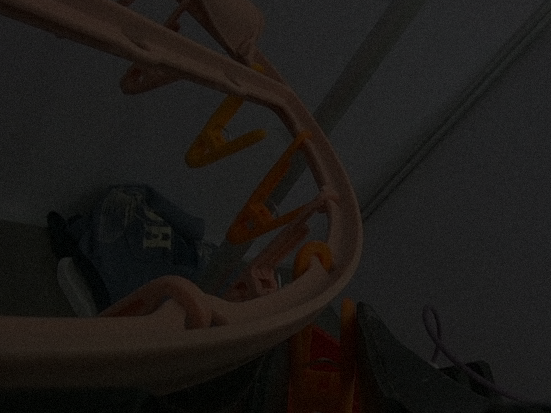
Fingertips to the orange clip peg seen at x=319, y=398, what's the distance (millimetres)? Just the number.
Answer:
28
